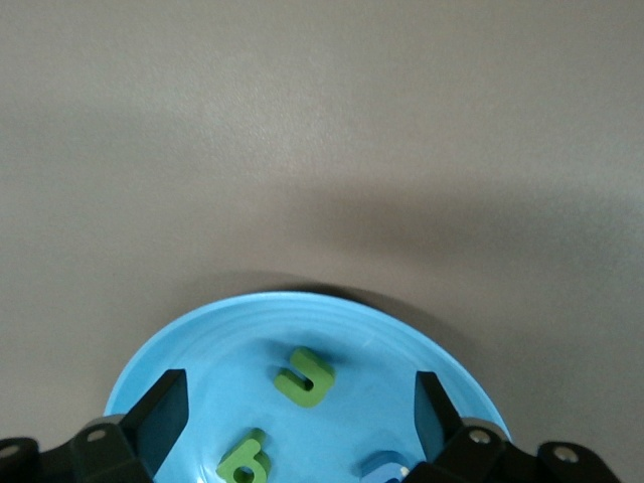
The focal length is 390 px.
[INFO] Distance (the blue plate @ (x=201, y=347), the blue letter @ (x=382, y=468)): 11 cm
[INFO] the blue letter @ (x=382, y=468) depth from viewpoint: 19 cm
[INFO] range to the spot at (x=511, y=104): 16 cm
